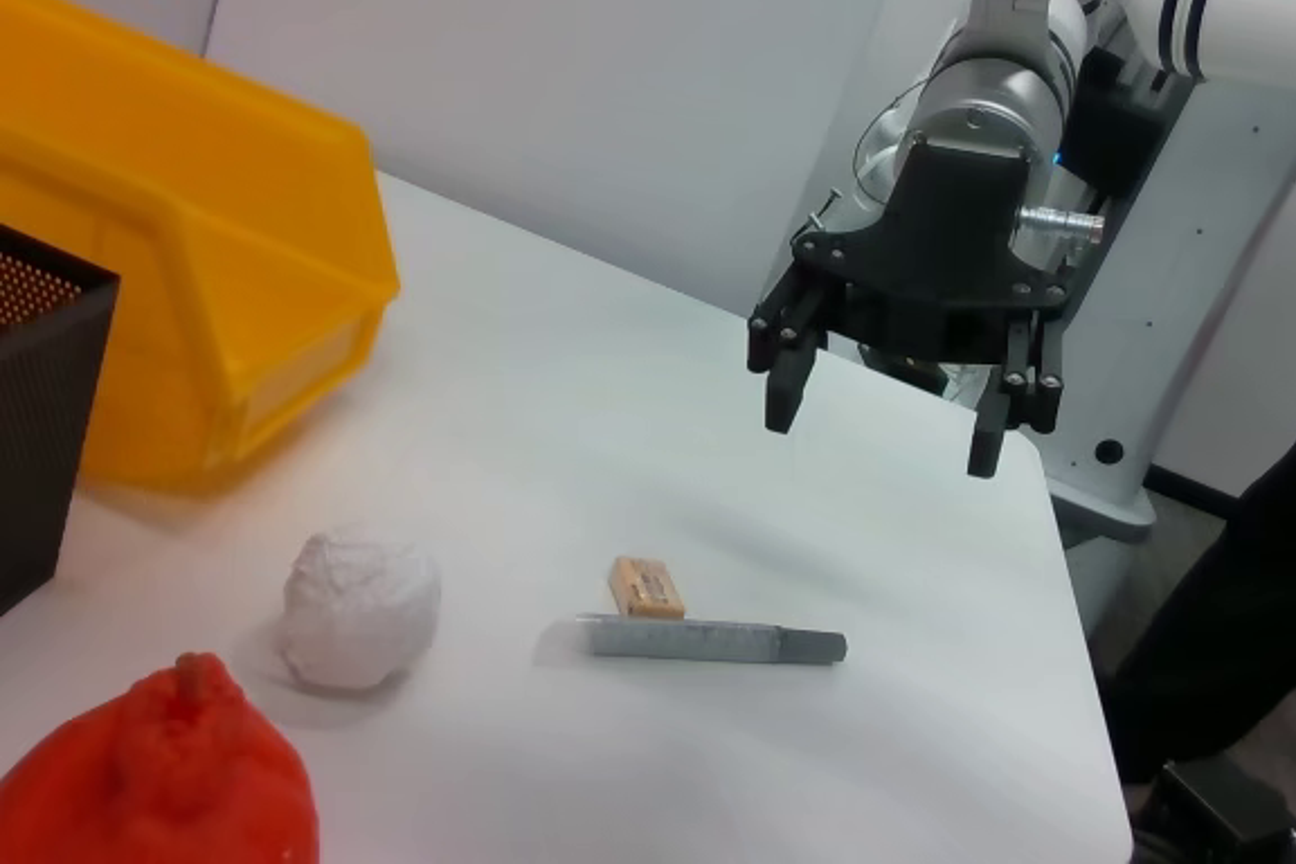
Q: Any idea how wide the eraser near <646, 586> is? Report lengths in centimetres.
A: 2.6 cm.
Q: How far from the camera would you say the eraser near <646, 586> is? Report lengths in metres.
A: 0.536 m.
